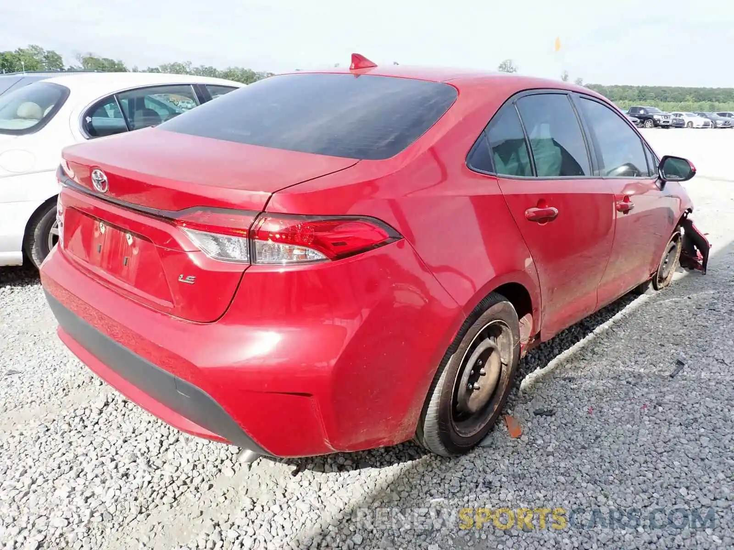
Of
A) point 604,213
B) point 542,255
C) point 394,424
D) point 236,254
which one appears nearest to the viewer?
point 236,254

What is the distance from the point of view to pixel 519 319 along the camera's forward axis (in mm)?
2506

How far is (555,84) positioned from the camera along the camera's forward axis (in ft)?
9.15

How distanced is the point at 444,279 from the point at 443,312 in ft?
0.38

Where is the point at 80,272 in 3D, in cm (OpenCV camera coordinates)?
(-114, -1, 207)

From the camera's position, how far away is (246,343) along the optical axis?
1.58 metres

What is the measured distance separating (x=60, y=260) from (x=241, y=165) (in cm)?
106

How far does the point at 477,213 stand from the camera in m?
1.99

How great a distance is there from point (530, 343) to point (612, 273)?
0.92 m

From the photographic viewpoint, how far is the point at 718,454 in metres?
2.36

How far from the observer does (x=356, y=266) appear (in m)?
1.58

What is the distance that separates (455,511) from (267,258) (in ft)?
4.15

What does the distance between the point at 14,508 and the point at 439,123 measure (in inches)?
85.8

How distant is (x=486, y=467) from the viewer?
227cm

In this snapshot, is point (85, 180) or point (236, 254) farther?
point (85, 180)

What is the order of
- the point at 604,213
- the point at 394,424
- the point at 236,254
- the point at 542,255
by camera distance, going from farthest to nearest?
the point at 604,213 → the point at 542,255 → the point at 394,424 → the point at 236,254

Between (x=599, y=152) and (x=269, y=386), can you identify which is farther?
(x=599, y=152)

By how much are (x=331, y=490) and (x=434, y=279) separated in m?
1.00

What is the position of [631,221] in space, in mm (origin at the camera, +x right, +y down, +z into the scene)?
(1616, -327, 3197)

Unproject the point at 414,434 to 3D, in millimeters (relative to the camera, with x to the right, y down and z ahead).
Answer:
(181, 615, 2016)

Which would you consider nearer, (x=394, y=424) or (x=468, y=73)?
(x=394, y=424)

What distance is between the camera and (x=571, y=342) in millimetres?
3447

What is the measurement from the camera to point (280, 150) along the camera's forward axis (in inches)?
73.7
